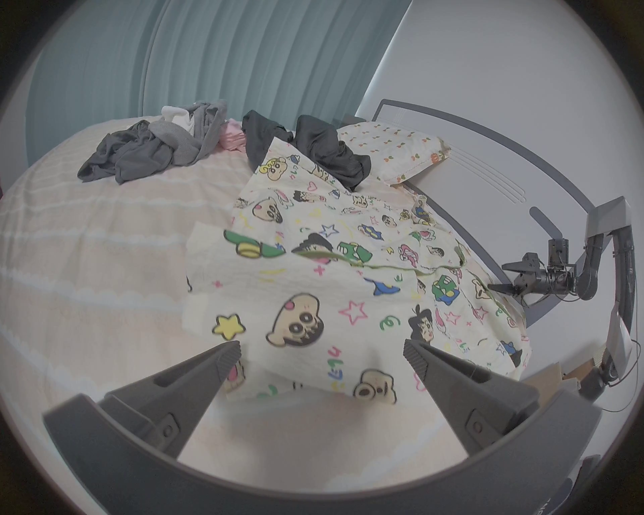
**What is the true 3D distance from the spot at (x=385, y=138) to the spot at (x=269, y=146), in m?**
Around 0.786 m, point to point.

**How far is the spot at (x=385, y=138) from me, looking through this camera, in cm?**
I'd estimate 77.7 cm.

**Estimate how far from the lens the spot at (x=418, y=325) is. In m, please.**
Estimated at 0.159 m.

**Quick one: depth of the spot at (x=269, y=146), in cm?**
That's 27.8 cm.

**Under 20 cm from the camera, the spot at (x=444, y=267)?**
no

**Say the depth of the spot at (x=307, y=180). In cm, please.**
The spot at (x=307, y=180) sits about 32.2 cm away.

